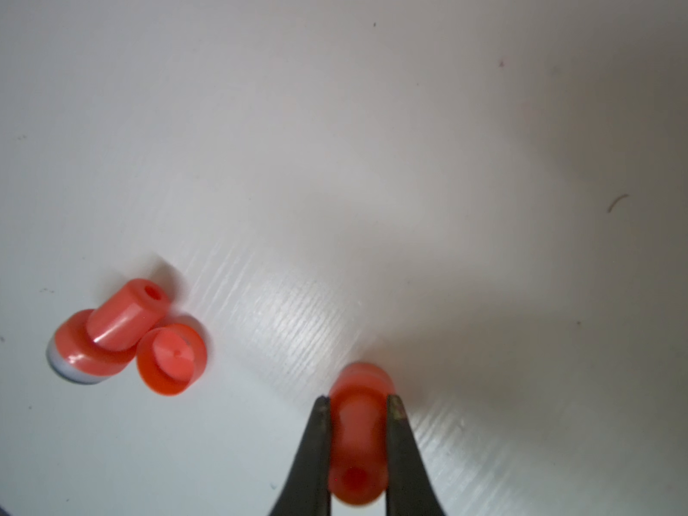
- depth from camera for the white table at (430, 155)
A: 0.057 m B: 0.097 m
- B
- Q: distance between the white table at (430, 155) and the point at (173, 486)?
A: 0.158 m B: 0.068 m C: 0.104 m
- A
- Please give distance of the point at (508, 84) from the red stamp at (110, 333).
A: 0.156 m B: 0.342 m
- A
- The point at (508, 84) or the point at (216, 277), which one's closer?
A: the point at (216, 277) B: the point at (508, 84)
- B
